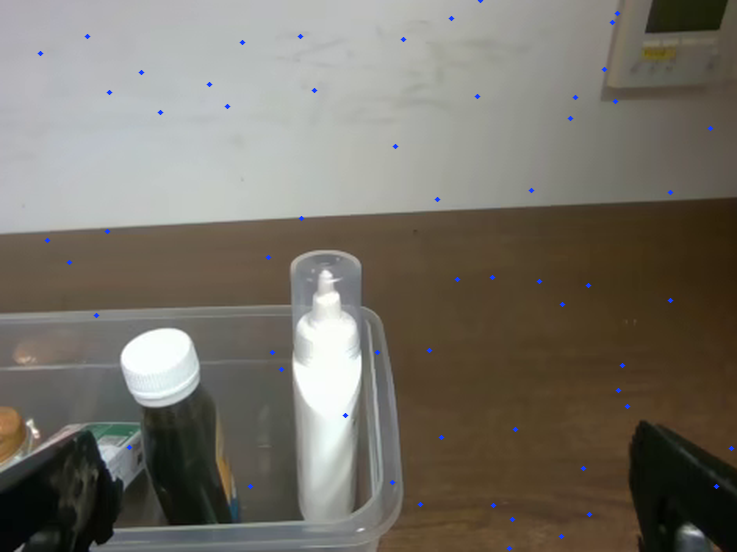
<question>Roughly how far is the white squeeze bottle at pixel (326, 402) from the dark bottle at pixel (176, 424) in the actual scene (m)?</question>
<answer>About 0.060 metres.</answer>
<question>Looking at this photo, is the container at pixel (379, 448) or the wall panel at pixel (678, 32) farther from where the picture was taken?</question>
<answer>The wall panel.</answer>
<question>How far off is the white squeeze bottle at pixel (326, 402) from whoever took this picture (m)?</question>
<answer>About 0.208 metres.</answer>
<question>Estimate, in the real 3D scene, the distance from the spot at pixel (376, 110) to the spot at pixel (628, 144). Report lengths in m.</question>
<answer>About 0.305 metres.</answer>
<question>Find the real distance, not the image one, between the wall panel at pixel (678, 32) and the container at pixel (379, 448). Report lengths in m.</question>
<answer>About 0.583 metres.</answer>
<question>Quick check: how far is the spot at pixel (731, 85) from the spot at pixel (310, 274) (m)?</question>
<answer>About 0.617 metres.</answer>
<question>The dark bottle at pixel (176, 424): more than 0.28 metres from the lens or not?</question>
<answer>No.</answer>
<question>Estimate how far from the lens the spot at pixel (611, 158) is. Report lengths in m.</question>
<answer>About 0.622 metres.</answer>
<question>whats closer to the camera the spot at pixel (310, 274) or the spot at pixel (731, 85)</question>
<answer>The spot at pixel (310, 274).</answer>
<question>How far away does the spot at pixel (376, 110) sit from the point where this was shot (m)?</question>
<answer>About 0.570 metres.</answer>
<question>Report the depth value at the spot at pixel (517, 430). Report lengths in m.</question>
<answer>About 0.324 metres.</answer>
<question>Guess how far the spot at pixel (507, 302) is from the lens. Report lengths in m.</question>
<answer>About 0.450 metres.</answer>
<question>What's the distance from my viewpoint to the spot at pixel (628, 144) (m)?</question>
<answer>About 0.615 metres.</answer>
